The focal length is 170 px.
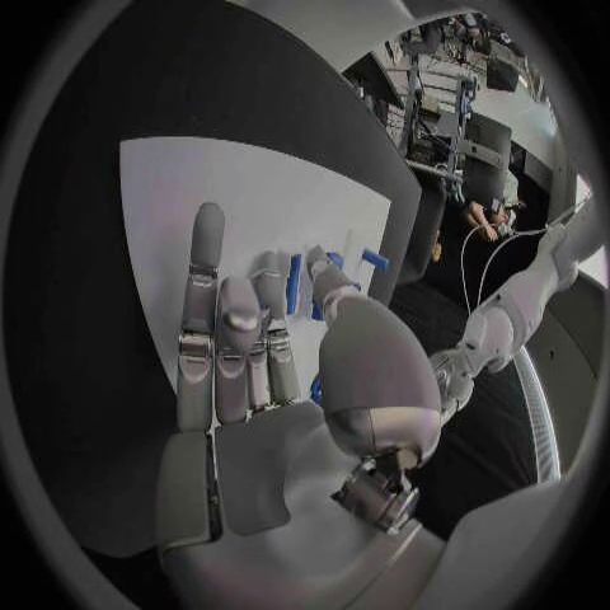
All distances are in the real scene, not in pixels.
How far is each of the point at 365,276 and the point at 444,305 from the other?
289.4 cm

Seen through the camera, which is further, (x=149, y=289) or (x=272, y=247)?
(x=272, y=247)

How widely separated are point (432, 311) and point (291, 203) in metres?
2.611

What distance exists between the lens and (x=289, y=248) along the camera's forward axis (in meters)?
0.149

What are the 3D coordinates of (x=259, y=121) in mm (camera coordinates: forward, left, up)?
(88, 27, 99)

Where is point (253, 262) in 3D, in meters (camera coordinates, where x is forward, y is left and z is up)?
(0.128, 0.036, 0.026)

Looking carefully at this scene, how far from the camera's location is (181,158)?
2.57 inches

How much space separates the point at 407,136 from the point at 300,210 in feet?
4.106

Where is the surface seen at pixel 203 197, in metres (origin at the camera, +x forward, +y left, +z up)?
(0.084, 0.056, 0.050)

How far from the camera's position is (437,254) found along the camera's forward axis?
1.737m

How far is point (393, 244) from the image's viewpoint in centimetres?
41.3

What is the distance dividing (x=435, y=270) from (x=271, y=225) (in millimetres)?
3481

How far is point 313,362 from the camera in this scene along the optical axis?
28.0 cm

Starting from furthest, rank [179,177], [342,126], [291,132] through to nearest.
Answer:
[342,126], [291,132], [179,177]

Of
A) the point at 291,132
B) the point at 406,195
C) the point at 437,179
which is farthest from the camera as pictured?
the point at 437,179

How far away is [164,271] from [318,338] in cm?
21.4

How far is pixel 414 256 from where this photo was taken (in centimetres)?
122.6

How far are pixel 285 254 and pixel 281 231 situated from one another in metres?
0.018

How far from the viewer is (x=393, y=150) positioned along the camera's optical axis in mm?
228

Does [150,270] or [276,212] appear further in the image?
[276,212]

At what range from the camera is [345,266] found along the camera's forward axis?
0.758 ft

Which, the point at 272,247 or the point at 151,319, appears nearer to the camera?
the point at 151,319

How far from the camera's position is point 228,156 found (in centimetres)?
8.4
